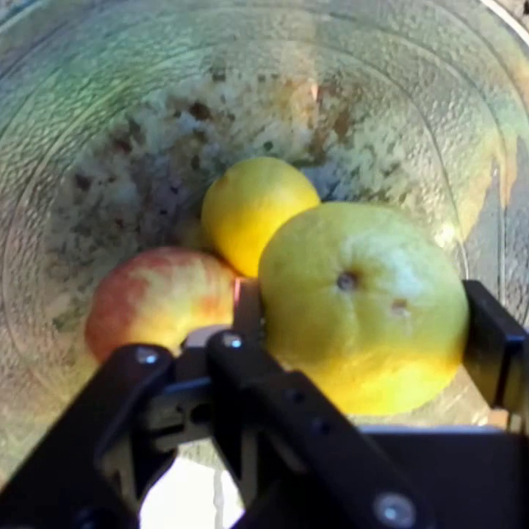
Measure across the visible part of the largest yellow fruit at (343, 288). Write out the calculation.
Physical span ≈ 6.3 cm
Endpoints: (275, 233), (452, 376)
Apparent span = √((452 - 275)² + (376 - 233)²) = 228 px
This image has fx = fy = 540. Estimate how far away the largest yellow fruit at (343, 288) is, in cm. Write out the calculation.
Depth = focal length · physical span / apparent span = 540 · 6.3 / 228 = 14.9 cm
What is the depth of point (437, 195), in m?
0.299
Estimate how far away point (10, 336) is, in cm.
29.9
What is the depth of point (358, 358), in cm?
13.9
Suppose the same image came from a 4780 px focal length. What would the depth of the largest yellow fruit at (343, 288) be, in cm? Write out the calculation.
Depth = focal length · physical span / apparent span = 4780 · 6.3 / 228 = 132.1 cm
